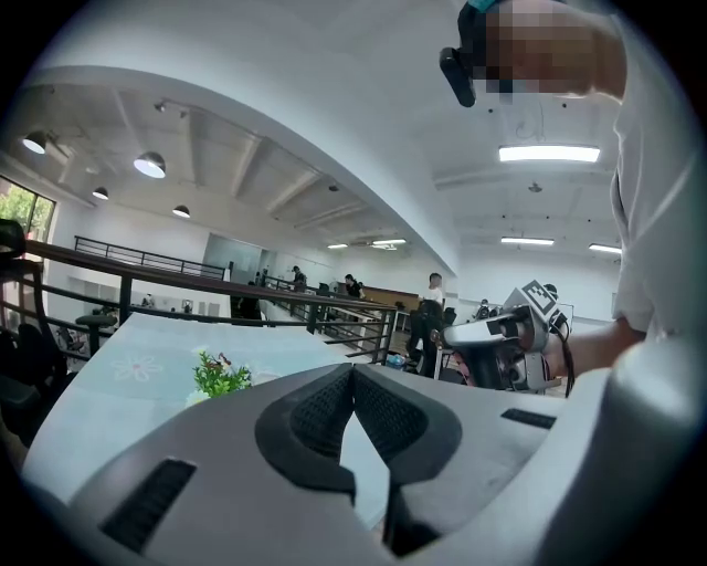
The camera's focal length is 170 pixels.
- Tell me the distance from the camera to the surface at (240, 384). I need it in feet.
- about 0.8 feet
- In this image, which is closer: the surface at (218, 378) or the surface at (286, 248)?
- the surface at (218, 378)
- I wonder if the surface at (282, 197) is further away from the camera than the surface at (383, 185). True or false?
- true
